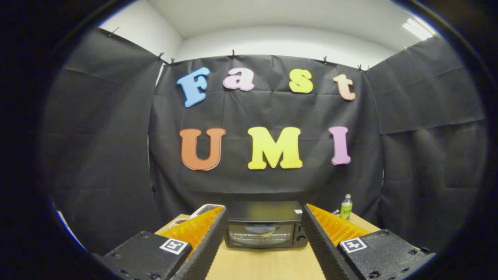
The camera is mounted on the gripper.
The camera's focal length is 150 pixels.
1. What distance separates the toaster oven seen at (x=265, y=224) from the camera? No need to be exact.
roughly 45 cm
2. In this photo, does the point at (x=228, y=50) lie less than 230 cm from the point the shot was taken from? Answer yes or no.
yes
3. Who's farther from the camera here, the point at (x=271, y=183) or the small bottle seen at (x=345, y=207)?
the point at (x=271, y=183)
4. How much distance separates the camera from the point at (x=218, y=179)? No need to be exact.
roughly 91 cm
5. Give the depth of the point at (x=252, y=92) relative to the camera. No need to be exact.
roughly 109 cm
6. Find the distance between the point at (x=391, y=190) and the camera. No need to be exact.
roughly 69 cm
